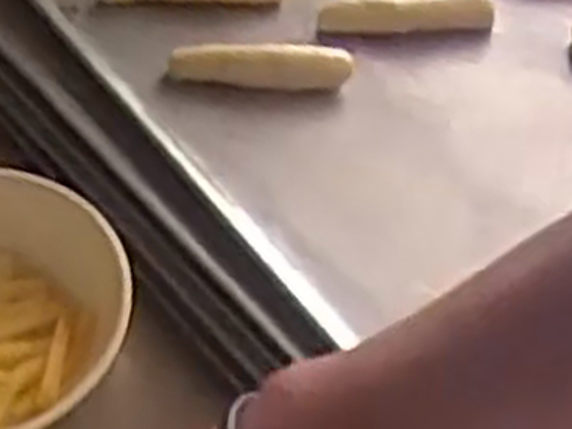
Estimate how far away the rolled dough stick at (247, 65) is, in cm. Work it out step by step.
Edge pixels: (165, 67), (353, 67)
Real size ≈ 9.6 cm
Size in the image = 353 − 165 = 188 px
Focal length ≈ 1250 px
Depth = focal length × real size / size in the image = 1250 × 9.6 / 188 = 63.8 cm
